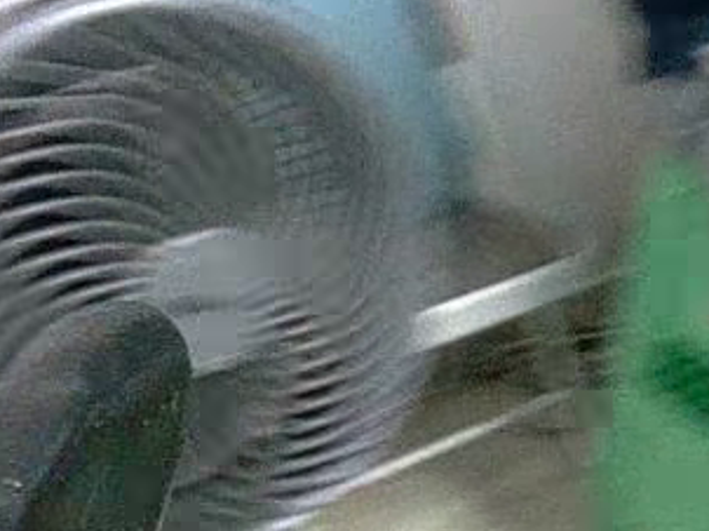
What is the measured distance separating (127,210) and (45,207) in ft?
0.120

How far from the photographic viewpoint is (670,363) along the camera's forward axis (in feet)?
3.217

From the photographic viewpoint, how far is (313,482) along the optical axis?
495 millimetres

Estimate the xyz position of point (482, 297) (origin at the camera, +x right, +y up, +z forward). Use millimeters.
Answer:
(142, -35, 1039)

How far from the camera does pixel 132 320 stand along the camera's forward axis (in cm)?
9.5

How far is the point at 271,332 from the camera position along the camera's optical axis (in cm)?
47.6

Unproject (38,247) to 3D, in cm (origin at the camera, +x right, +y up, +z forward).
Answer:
(-13.3, 0.7, 41.8)

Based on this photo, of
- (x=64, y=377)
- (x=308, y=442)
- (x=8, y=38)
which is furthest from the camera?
(x=308, y=442)

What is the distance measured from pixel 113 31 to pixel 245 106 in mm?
70

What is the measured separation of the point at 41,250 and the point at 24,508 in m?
0.371

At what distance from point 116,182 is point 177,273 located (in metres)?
0.048

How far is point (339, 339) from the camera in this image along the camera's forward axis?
502 mm

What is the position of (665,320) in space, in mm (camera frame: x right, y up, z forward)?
(328, -58, 976)

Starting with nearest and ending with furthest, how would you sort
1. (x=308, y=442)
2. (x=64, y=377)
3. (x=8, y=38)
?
1. (x=64, y=377)
2. (x=8, y=38)
3. (x=308, y=442)

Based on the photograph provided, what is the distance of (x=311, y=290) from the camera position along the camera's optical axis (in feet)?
1.609

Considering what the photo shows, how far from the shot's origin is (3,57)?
0.404m

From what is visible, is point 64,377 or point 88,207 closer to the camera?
point 64,377

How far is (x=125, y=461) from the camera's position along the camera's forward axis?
0.083 m

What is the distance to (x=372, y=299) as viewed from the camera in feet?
1.666

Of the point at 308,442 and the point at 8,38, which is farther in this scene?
the point at 308,442

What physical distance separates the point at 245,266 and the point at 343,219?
2.57 inches

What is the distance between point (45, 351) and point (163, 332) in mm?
13

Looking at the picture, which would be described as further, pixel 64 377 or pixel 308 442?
pixel 308 442
